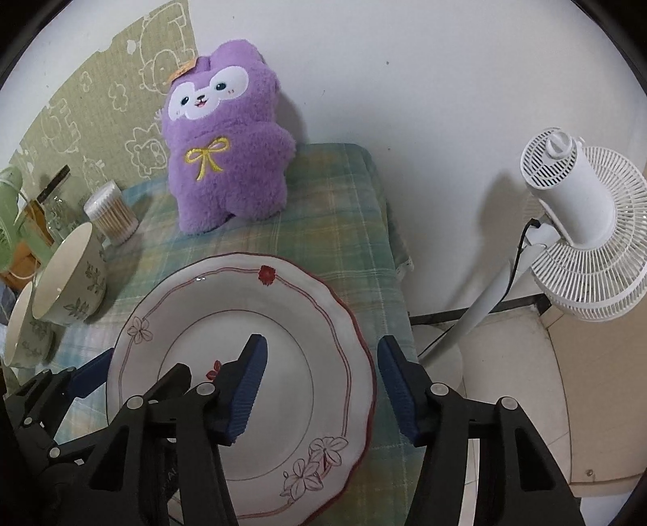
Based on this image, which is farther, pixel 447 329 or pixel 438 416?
pixel 447 329

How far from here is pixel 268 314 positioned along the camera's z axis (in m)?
0.157

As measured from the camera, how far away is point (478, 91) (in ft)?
0.747

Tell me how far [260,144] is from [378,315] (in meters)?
0.172

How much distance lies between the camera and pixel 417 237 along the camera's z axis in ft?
1.587

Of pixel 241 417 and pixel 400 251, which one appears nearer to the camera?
pixel 241 417

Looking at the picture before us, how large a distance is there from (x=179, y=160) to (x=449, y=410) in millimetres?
260

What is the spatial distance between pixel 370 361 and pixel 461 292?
0.706 metres

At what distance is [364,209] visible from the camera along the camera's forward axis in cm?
21.9

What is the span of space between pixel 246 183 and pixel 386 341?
0.565ft

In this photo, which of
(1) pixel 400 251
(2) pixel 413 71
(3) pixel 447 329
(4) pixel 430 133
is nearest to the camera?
(2) pixel 413 71

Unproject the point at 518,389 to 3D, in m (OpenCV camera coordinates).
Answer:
(0.754, 0.430, 0.660)

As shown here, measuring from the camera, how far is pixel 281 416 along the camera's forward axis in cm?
12.7

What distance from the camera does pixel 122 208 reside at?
0.239 m

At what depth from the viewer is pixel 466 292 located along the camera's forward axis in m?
0.688

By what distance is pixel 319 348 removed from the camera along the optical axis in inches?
5.19

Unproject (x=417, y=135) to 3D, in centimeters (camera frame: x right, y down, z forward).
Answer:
(13.9, -20.6, 30.2)

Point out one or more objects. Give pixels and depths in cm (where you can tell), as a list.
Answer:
- plate (243, 308): 16.3 cm
- white fan (574, 227)
